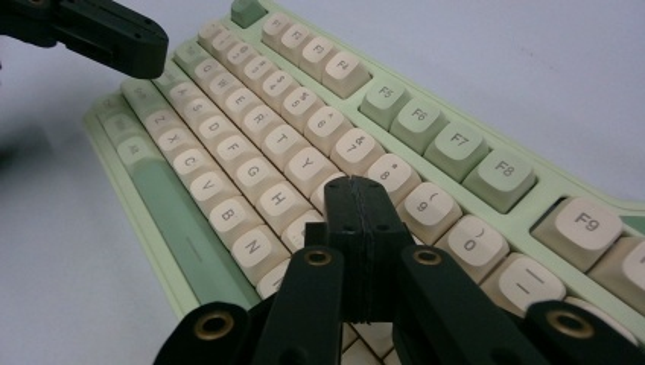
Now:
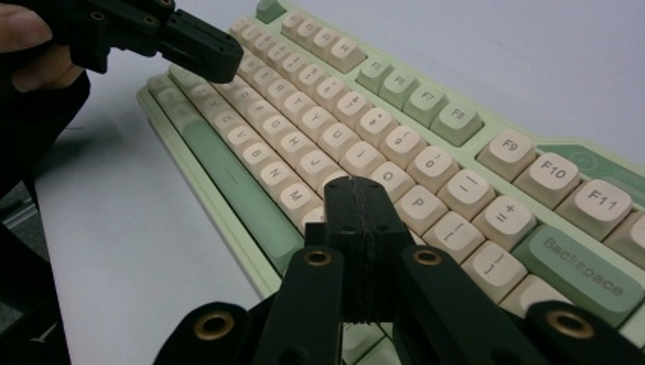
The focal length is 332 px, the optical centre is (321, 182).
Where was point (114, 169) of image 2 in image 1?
[53, 216]
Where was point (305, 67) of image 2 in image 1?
[291, 90]
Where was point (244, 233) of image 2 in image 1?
hidden
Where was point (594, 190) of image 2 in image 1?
out of view
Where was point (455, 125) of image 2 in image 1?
[502, 186]
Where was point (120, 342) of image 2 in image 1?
out of view
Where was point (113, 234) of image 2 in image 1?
[44, 313]
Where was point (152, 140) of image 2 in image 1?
[103, 177]
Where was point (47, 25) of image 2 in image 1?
out of view
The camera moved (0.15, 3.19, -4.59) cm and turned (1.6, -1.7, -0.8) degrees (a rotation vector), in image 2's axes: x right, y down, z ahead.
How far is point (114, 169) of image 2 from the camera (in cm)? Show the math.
Match in image 1: (53, 216)
Lens distortion: small
With the camera's turn undone = (53, 216) rotated by (-1.6, 1.7, 0.8) degrees = (68, 221)
Parallax in y = 221 − 169 = 52 px
Pixels from centre = 221 − 182 = 39 px
Depth = (focal length × move down − pixels from centre × move ahead) ÷ parallax = (332 × 3.19 − 39 × (-4.59)) ÷ 52 = (1059.08 − (-179.01)) ÷ 52 = 1238.09 ÷ 52 = 23.8 cm
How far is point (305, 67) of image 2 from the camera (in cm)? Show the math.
Match in image 1: (291, 90)
Lens distortion: small
With the camera's turn undone = (291, 90) rotated by (-1.6, 1.7, 0.8) degrees = (302, 100)
Parallax in y = 100 − 67 = 33 px
Pixels from centre = 100 − 182 = -82 px
Depth = (focal length × move down − pixels from centre × move ahead) ÷ parallax = (332 × 3.19 − (-82) × (-4.59)) ÷ 33 = (1059.08 − 376.38) ÷ 33 = 682.7 ÷ 33 = 20.7 cm
